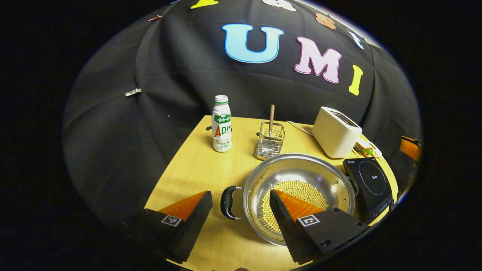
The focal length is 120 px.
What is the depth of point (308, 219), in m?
0.06
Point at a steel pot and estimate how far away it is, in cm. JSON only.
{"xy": [301, 169], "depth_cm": 30.0}
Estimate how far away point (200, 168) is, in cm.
32.3
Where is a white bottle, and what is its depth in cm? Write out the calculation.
Pixel: (221, 124)
Edges: (212, 123), (231, 123)
Span in the image = 231 - 212 = 19 px
True span ≈ 5.4 cm
Depth = focal length * true span / span in the image = 120 * 5.4 / 19 = 34.1 cm
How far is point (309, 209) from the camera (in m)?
0.08
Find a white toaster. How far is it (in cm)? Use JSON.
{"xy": [334, 131], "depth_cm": 37.5}
